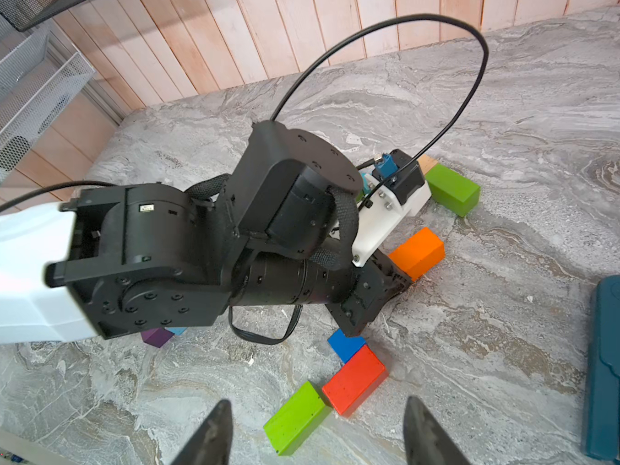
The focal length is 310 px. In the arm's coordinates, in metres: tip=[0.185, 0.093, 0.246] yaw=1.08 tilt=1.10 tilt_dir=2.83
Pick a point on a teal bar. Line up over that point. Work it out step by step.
Teal bar: at (619, 374)
Going straight down, the gripper lands at: (409, 451)
Offset right in the image: about 0.169 m
Offset up in the image: about 0.045 m
Image right, in the arm's axes = (cos(yaw), sin(yaw)) = (cos(1.08), sin(1.08)) = (0.471, 0.882)
Image up, in the arm's axes = (-sin(yaw), cos(yaw)) = (-0.882, 0.471)
Move = offset right * image right + offset up * image up = 0.169 * (0.471, 0.882) + 0.045 * (-0.882, 0.471) = (0.040, 0.170) m
Target = tip + move = (0.185, 0.093) + (0.040, 0.170) = (0.225, 0.263) m
Length of the move = sqrt(0.040^2 + 0.170^2) = 0.175 m
Lined up before the move (within 0.02 m)? 0.175 >= 0.02, so no
